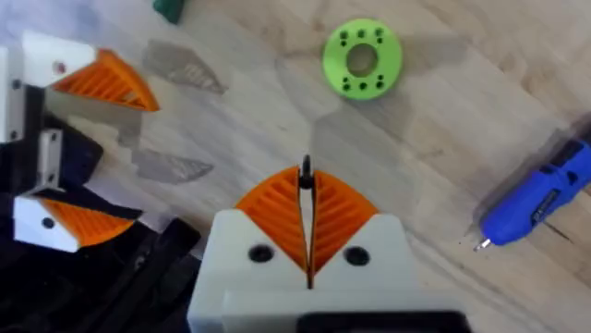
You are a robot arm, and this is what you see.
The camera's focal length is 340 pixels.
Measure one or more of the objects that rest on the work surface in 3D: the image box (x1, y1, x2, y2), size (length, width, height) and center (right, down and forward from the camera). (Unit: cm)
- lime green round disc: [322, 18, 403, 100], [8.7, 8.6, 2.2], [7.7, -12.5, 39.4] cm

